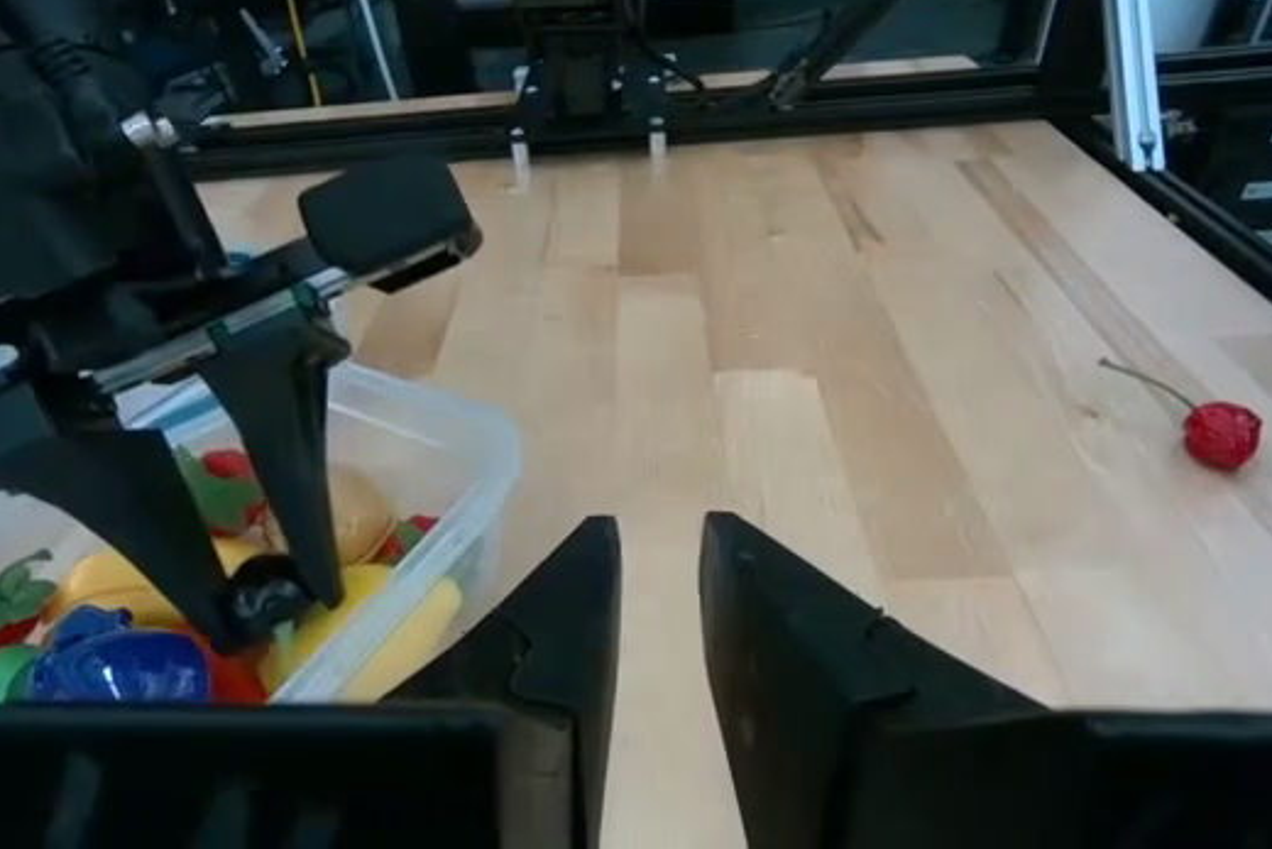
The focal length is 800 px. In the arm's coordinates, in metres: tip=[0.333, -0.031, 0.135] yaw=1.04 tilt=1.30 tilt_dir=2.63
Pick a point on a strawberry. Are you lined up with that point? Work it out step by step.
Strawberry: pixel (3, 603)
Spot straight below the gripper: below the picture
Offset right in the picture ≈ -0.205 m
Offset up in the picture ≈ 0.090 m
Picture right, in the arm's axes = (cos(yaw), sin(yaw)) = (cos(1.04), sin(1.04)) = (0.506, 0.862)
Picture up, in the arm's axes = (-sin(yaw), cos(yaw)) = (-0.862, 0.506)
Move = offset right * picture right + offset up * picture up = -0.205 * (0.506, 0.862) + 0.090 * (-0.862, 0.506) = (-0.181, -0.131) m
Goal = tip + move = (0.333, -0.031) + (-0.181, -0.131) = (0.152, -0.162) m
Distance to move = sqrt((-0.181)^2 + (-0.131)^2) = 0.223 m
Lined up (within 0.02 m)? 0.223 >= 0.02, so no
